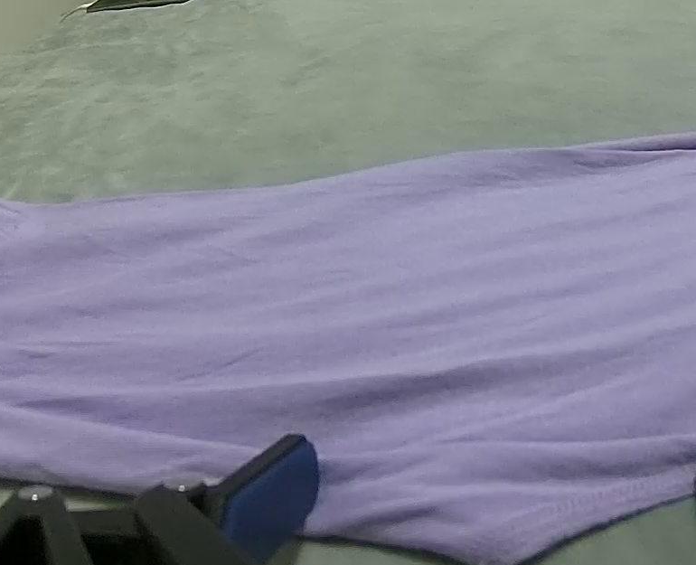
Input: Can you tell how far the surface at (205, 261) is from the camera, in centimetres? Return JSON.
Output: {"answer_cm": 22.6}
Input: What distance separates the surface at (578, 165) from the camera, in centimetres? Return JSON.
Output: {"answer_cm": 25.5}
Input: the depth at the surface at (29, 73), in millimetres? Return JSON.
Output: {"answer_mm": 555}
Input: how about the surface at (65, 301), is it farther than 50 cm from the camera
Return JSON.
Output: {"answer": false}
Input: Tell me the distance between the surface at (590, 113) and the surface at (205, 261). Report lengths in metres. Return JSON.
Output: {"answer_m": 0.217}
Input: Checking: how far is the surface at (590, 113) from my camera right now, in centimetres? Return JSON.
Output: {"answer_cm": 32.7}
